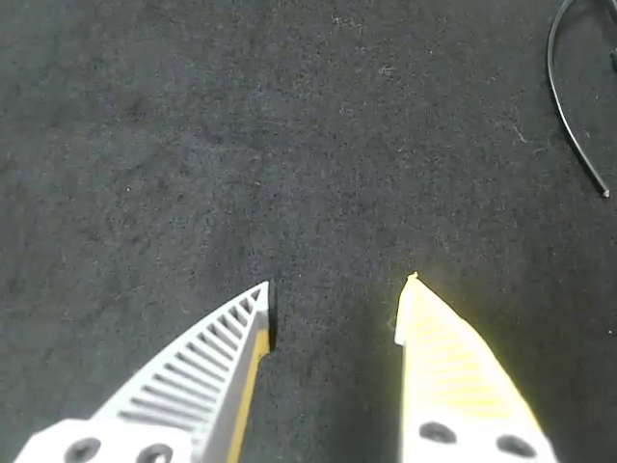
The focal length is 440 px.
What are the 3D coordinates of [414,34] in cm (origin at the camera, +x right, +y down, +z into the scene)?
(6.1, -10.1, 23.1)

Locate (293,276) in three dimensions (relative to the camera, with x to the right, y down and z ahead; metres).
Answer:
(-0.002, 0.021, 0.182)

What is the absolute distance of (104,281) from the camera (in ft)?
0.605

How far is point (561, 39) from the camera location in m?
0.225

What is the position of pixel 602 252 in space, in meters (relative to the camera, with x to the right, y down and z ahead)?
(0.125, 0.011, 0.180)

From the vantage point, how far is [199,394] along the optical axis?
0.281ft

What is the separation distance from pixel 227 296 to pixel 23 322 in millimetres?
83

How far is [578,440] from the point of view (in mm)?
153

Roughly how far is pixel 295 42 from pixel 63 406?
0.648ft

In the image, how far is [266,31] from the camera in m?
0.236

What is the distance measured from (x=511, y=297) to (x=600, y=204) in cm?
6.0

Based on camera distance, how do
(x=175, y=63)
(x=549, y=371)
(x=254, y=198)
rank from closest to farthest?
(x=549, y=371) → (x=254, y=198) → (x=175, y=63)

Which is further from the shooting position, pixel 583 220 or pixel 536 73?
pixel 536 73

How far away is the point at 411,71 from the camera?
22.1cm

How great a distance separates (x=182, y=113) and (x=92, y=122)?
4.5 centimetres

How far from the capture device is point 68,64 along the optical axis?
0.232 m

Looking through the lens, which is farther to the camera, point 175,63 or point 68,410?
point 175,63

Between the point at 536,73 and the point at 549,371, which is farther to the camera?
the point at 536,73

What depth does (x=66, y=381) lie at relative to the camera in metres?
0.169

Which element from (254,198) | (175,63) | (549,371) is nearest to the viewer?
(549,371)

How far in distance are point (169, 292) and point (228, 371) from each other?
0.097m

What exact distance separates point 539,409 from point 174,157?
0.182 meters

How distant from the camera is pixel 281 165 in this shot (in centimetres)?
20.3
